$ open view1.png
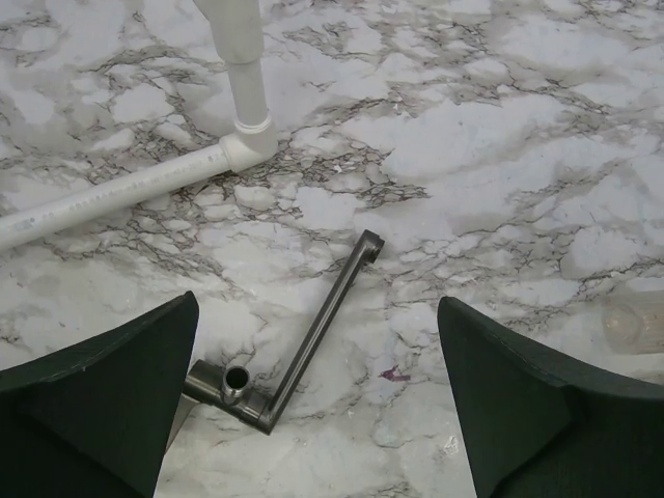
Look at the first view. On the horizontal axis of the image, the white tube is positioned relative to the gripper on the left.
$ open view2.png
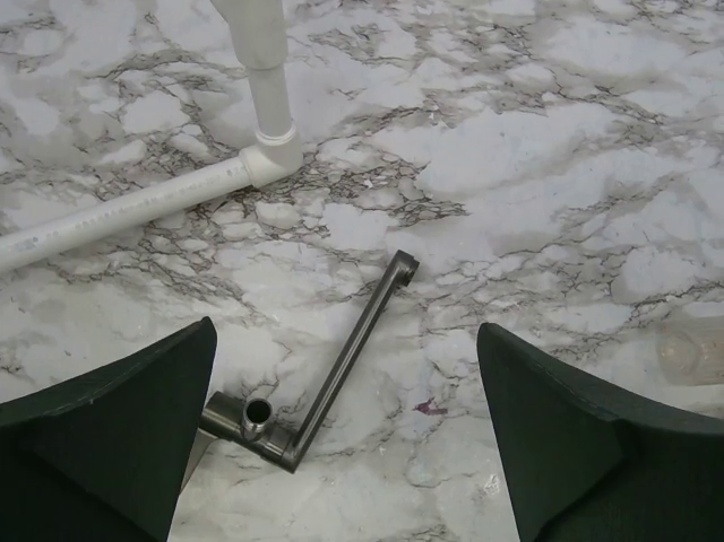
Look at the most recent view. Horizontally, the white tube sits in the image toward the left.
